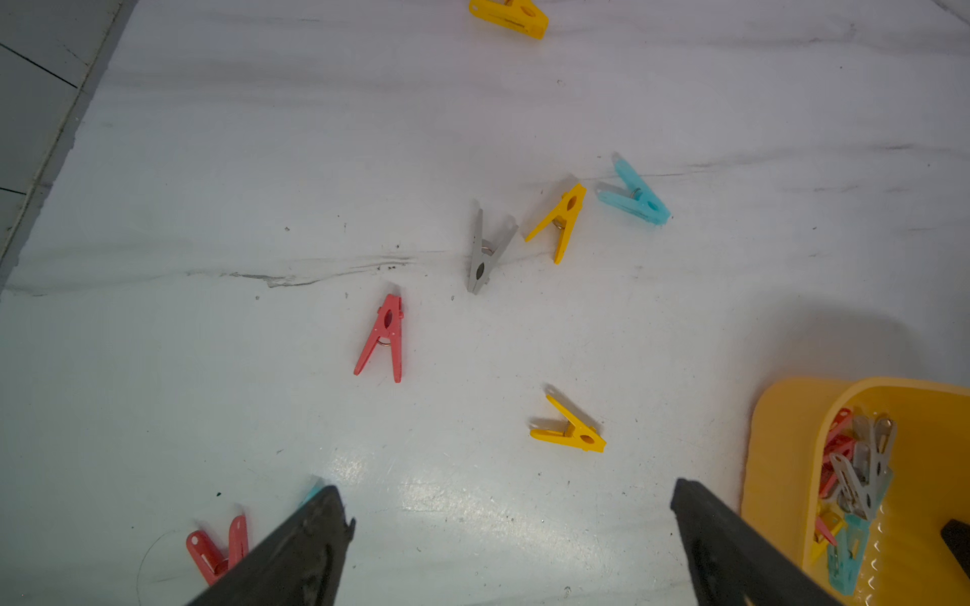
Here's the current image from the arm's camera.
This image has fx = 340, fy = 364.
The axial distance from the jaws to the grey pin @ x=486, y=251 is 0.17m.
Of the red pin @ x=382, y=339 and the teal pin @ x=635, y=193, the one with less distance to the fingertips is the red pin.
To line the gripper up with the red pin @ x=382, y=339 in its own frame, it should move 0.08m left and 0.04m down.
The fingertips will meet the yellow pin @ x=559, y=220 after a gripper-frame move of 0.05m right, 0.03m up and 0.19m forward.
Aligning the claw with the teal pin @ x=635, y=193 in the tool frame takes 0.11m right and 0.04m up.
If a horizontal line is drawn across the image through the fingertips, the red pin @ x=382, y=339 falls above it.
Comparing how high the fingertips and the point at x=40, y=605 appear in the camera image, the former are higher.
